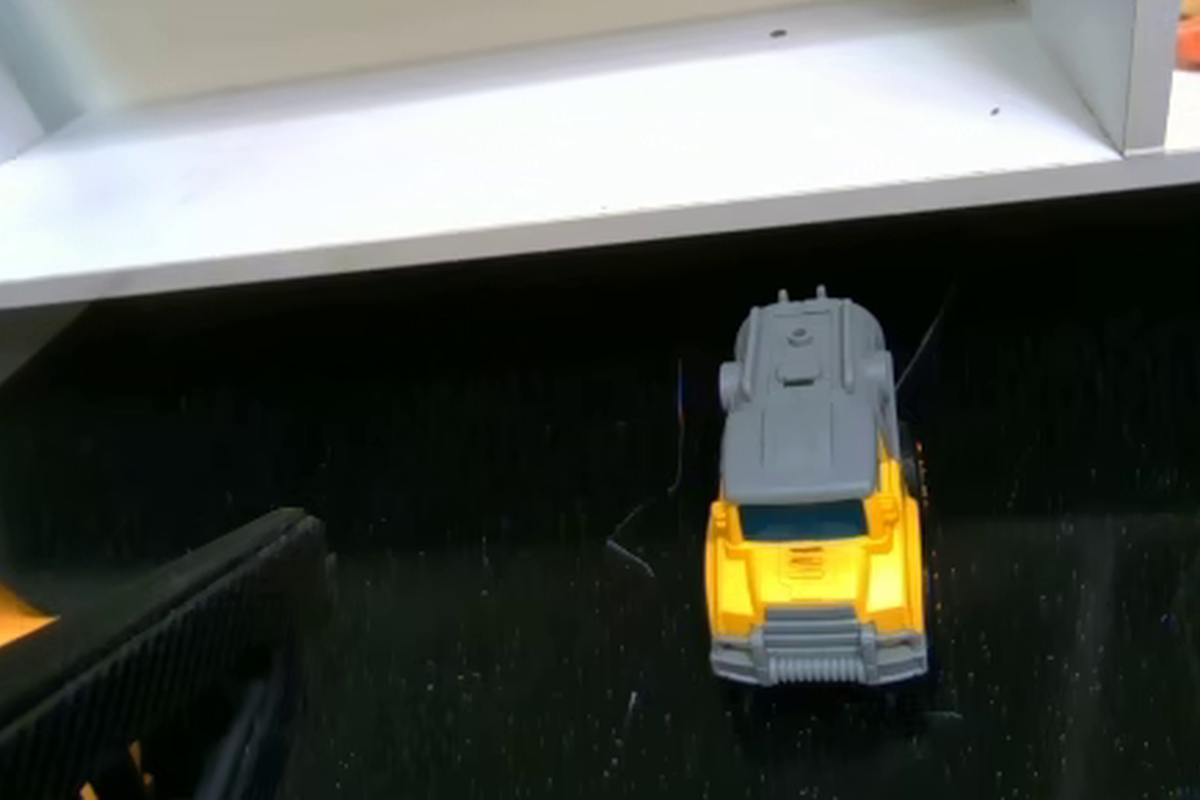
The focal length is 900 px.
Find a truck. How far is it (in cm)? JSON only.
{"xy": [812, 536], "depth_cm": 22.9}
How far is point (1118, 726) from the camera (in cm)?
22.5
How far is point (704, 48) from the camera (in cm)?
42.0
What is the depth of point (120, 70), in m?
0.502
